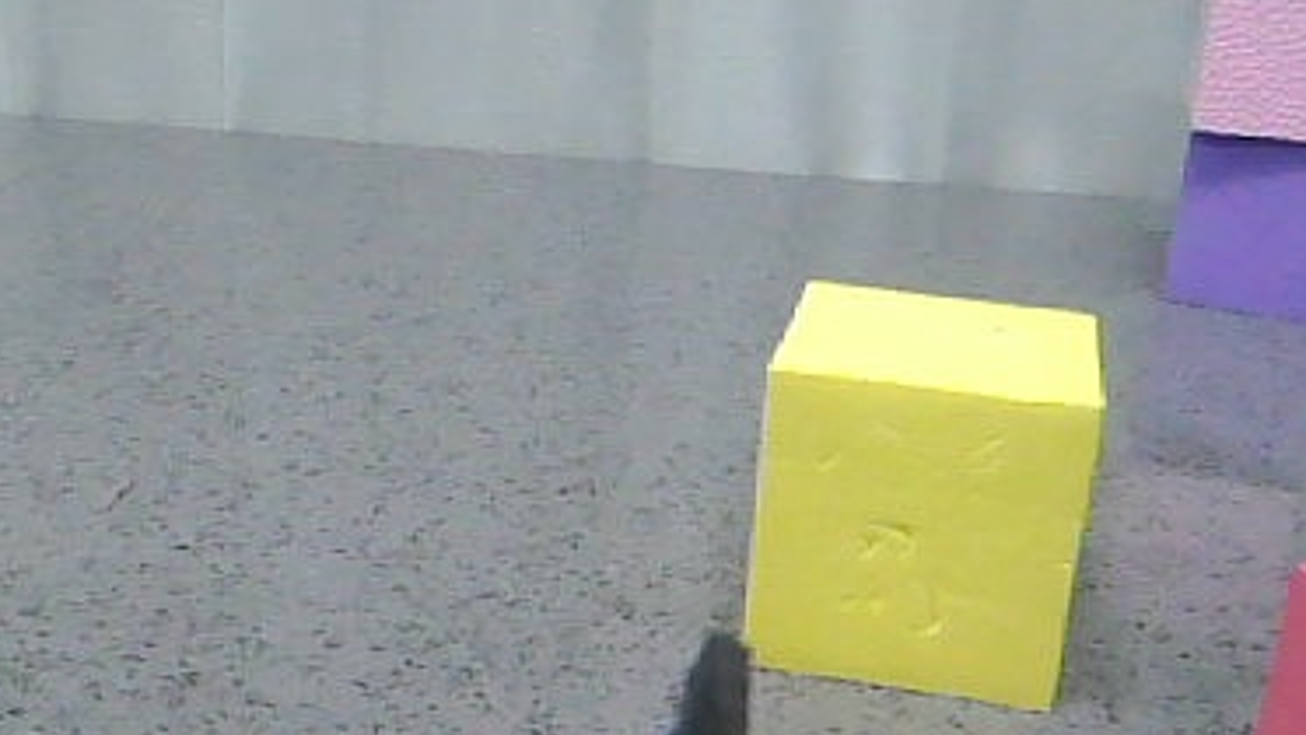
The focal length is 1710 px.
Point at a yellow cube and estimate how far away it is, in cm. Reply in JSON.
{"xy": [933, 421], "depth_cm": 30.6}
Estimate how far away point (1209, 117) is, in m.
0.559
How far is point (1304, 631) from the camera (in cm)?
24.8
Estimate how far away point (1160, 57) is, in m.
0.727
